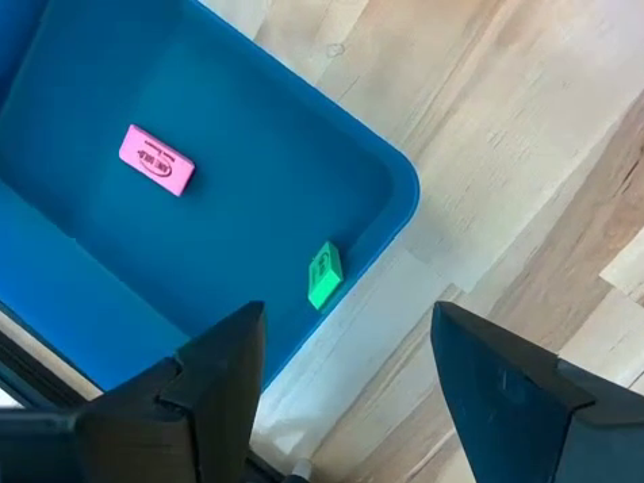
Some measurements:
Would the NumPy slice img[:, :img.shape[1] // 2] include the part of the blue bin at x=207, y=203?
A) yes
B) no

A)

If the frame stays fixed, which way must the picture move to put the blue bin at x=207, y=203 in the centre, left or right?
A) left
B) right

B)

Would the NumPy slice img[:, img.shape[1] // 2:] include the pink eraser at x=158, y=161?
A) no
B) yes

A)

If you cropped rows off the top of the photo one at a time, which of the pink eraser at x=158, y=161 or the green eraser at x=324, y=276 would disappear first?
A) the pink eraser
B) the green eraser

A)

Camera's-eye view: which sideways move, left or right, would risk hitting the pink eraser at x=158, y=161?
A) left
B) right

A)

